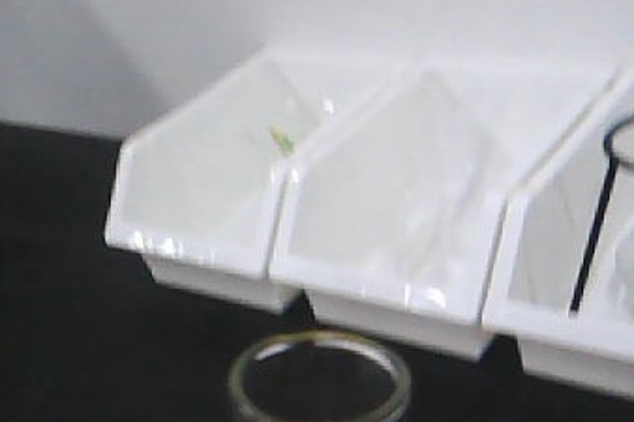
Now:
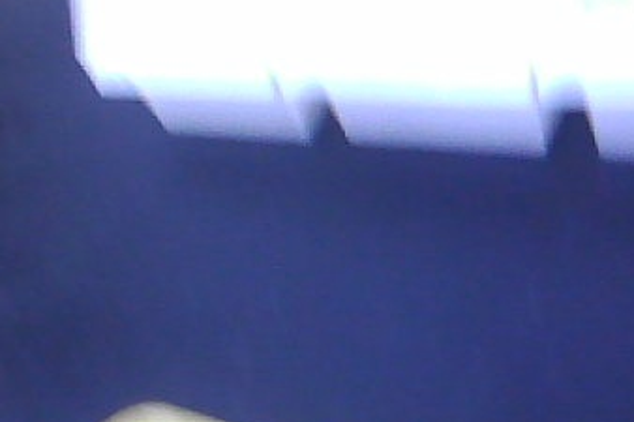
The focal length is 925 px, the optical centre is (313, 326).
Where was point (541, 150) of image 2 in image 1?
[475, 356]
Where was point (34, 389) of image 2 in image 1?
out of view
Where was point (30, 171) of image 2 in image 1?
[25, 296]
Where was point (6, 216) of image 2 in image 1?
out of view
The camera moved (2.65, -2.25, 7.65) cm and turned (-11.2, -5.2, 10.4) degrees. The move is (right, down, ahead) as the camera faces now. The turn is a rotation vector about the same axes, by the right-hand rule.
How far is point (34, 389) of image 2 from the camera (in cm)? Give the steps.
Same point in image 1: out of view, so can't triangulate
Depth by eye ≈ 52.3 cm
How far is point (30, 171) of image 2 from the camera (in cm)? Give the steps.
Same point in image 1: (25, 296)
Lens distortion: small
With the camera's turn undone = (25, 296) rotated by (11.2, 5.2, -10.4) degrees = (93, 161)
Parallax in x = 93 - 30 = 63 px
Pixels from centre = 93 - 313 = -220 px
Depth = (focal length · move right - pixels from centre · move ahead) / parallax = (925 · 2.65 - (-220) · 7.65) / 63 = (2451.25 - (-1683)) / 63 = 4134.25 / 63 = 65.6 cm
